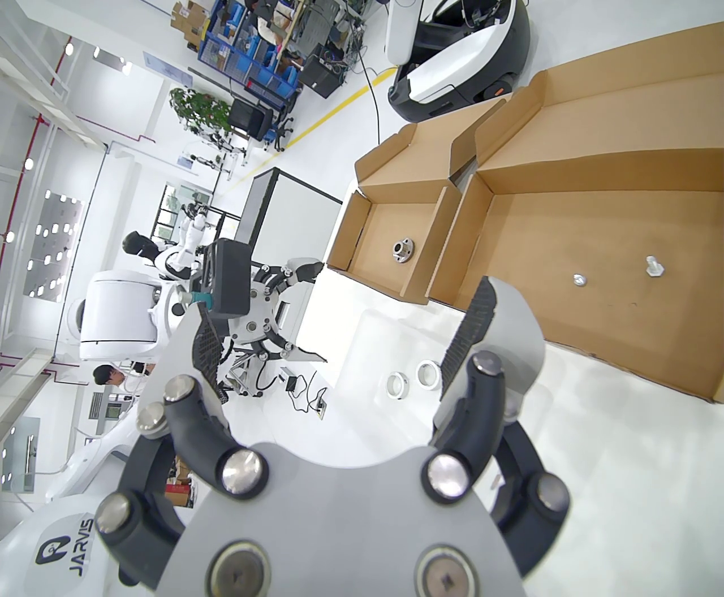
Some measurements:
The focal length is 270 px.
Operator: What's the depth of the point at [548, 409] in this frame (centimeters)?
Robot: Its depth is about 31.8 cm.
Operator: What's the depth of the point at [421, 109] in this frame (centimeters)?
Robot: Its depth is about 142.7 cm.
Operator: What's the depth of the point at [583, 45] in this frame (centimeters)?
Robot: Its depth is about 103.3 cm.
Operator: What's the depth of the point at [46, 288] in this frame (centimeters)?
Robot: Its depth is about 466.0 cm.
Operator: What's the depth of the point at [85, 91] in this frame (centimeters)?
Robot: Its depth is about 429.1 cm.
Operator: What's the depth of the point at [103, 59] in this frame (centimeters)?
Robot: Its depth is about 420.5 cm.
